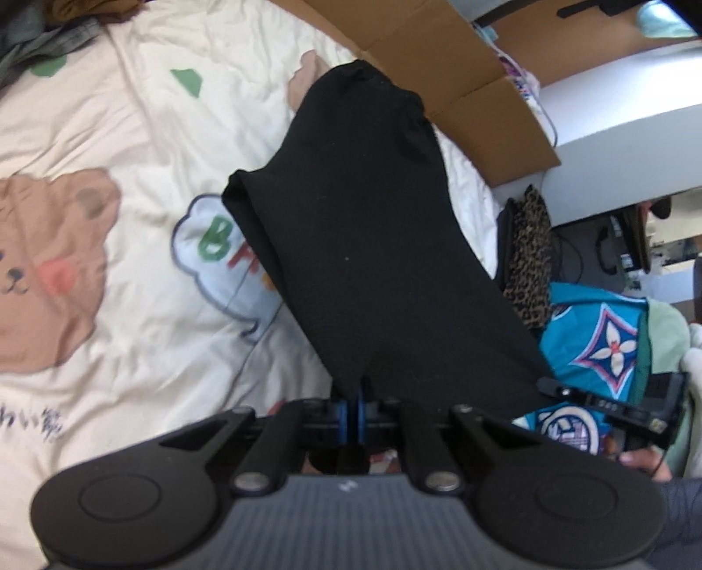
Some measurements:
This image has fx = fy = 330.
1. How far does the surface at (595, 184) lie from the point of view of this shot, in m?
0.559 metres.
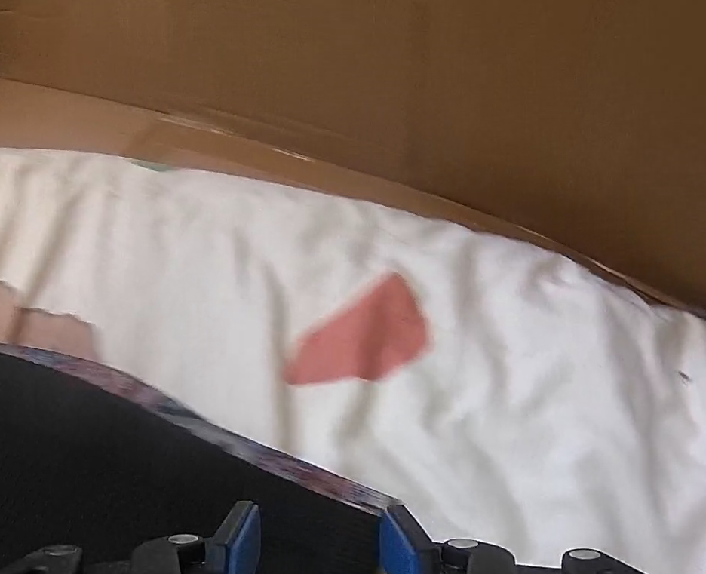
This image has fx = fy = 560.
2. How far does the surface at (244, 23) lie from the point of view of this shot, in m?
0.357 metres.
